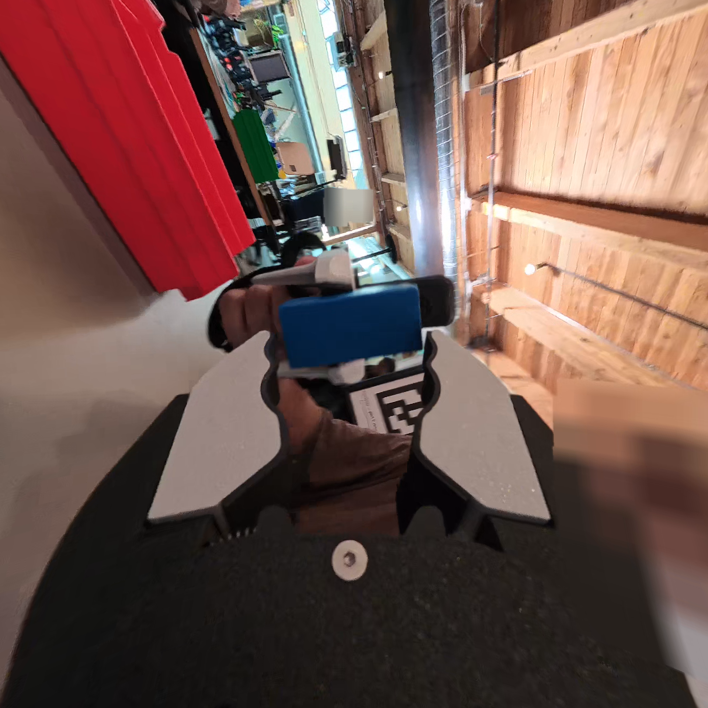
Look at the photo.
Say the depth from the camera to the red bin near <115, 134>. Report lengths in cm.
26.9 centimetres.

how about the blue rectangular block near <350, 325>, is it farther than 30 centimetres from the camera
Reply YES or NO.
NO.

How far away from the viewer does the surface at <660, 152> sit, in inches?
84.0 inches.

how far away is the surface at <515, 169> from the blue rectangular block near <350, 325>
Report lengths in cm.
443.2 centimetres.

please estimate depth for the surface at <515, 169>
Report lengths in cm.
349.5 centimetres.

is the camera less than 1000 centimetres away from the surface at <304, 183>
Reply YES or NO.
YES.

